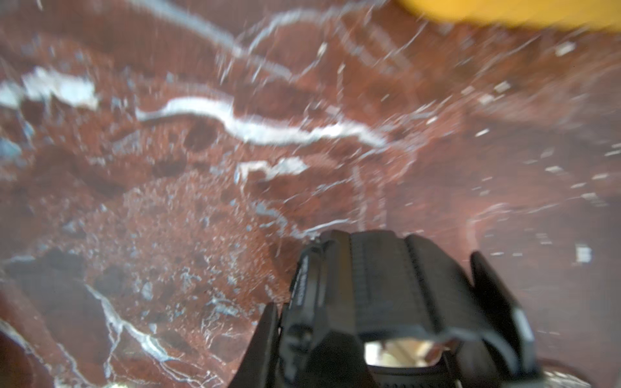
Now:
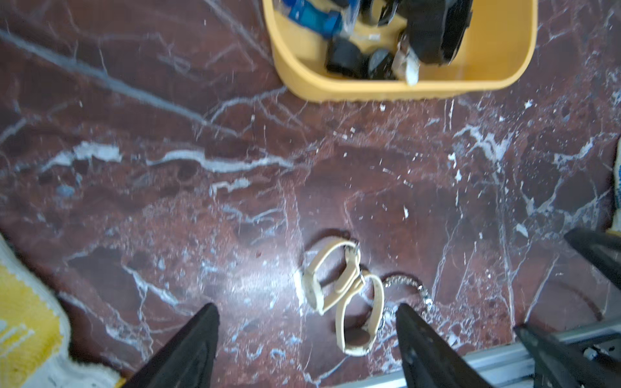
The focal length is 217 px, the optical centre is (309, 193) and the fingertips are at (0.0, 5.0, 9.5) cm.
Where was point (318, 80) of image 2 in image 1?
out of view
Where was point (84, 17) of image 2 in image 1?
out of view
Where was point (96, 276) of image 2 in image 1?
[45, 297]
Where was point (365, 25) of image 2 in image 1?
out of view
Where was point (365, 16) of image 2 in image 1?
out of view
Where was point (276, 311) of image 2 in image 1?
out of view
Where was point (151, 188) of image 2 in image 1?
[141, 160]
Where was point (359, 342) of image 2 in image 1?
out of view
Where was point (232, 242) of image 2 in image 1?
[266, 268]
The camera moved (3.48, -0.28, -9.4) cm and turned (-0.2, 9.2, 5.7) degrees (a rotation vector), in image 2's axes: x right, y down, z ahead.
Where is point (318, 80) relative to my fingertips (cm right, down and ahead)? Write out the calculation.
In image 1: out of view, so can't triangulate
Estimated depth: about 15.0 cm
Right of the camera: about 0.6 cm
Down from the camera: about -7.3 cm
From the fingertips = (right, down, depth) - fingertips = (0.6, -7.3, 15.0) - (0.0, 5.0, 9.5) = (0.6, -12.3, 5.5) cm
Would closing now pinch that exact spot? no
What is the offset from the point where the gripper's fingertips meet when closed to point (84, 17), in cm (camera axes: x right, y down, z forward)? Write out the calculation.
In image 1: out of view, so can't triangulate
Estimated depth: about 16.9 cm
Right of the camera: about -17.5 cm
Down from the camera: about -12.8 cm
From the fingertips = (right, down, depth) - fingertips = (-17.5, -12.8, 16.9) - (0.0, 5.0, 9.5) = (-17.5, -17.8, 7.4) cm
Would closing now pinch that exact spot? no
